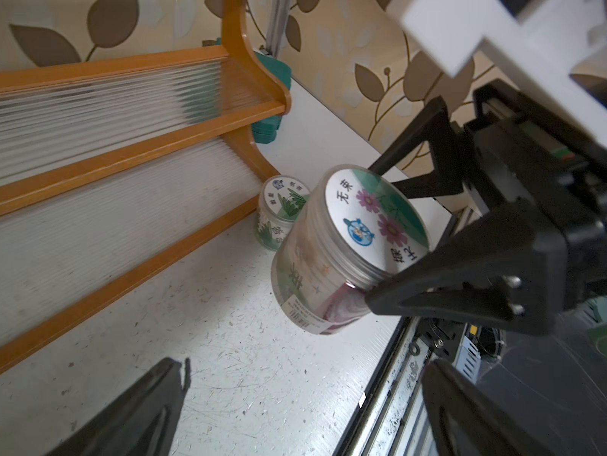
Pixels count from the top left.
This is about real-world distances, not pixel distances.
The vector from the point at <85, 322> to the point at <450, 185> has a length of 15.8 inches.
The vector from the point at <253, 187> to the point at <34, 53> has a length of 16.4 inches.
The vector from the point at <469, 417> to the point at <494, 89> has a length of 5.9 inches.
Between the point at <494, 89> and the point at <239, 403>, the more distant from the lens is the point at <239, 403>.
The estimated depth of the point at <253, 187> from the camera is 18.6 inches.
